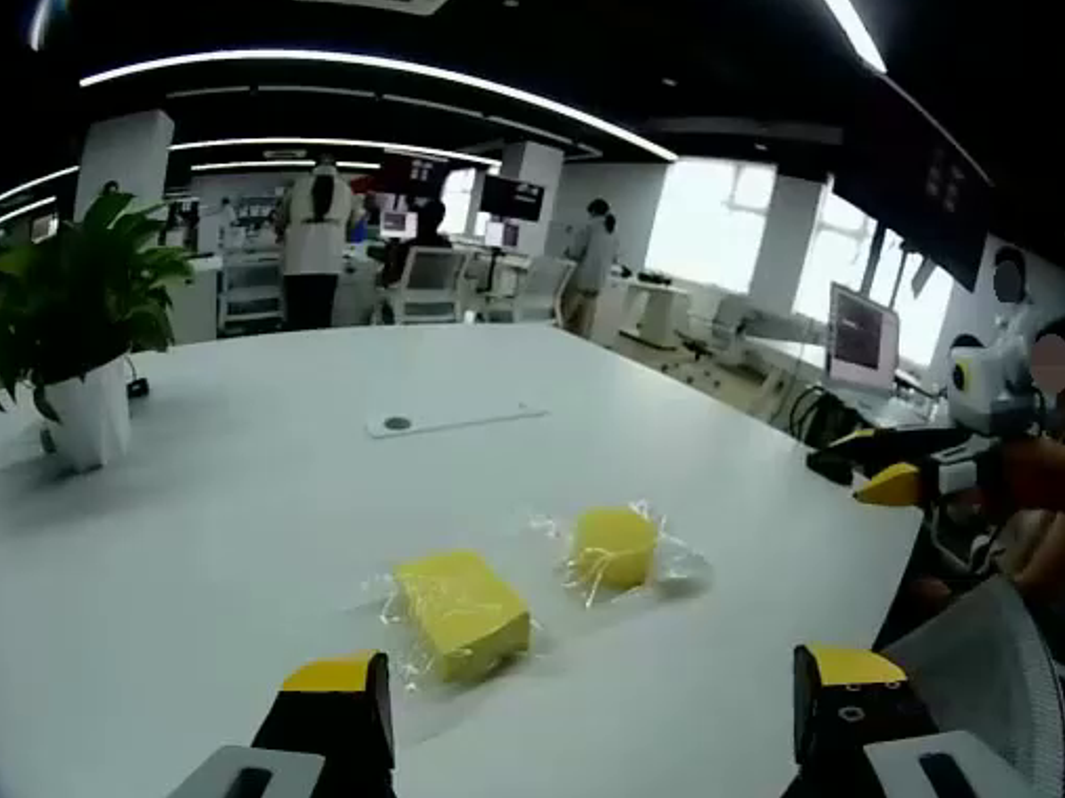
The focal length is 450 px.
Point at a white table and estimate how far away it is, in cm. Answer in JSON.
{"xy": [227, 553], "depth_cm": 28.4}
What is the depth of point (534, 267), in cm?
291.7
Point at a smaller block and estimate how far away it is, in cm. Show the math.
Location: (616, 547)
Endpoints: (572, 549), (656, 549)
Span in pixels = 656 - 572 = 84 px
Physical span ≈ 7.5 cm
Distance from the camera = focal length * physical span / span in pixels = 450 * 7.5 / 84 = 40.2 cm
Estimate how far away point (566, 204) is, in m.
6.291
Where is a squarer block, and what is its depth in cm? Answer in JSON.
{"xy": [463, 612], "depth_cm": 27.1}
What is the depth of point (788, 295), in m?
4.519
